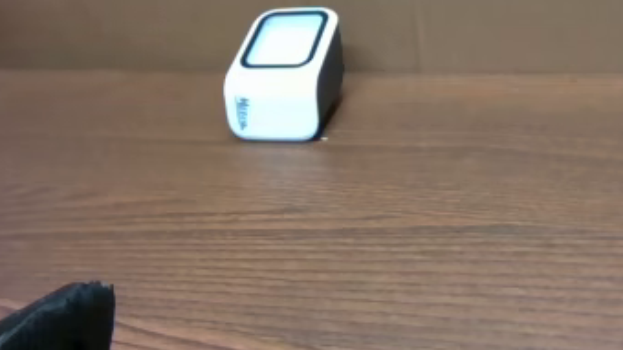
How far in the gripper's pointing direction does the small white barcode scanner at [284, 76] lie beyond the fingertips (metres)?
0.410 metres
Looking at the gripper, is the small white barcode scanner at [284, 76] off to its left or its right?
left
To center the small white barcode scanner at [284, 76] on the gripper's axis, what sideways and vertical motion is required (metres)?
0.100 metres left; 0.127 metres down
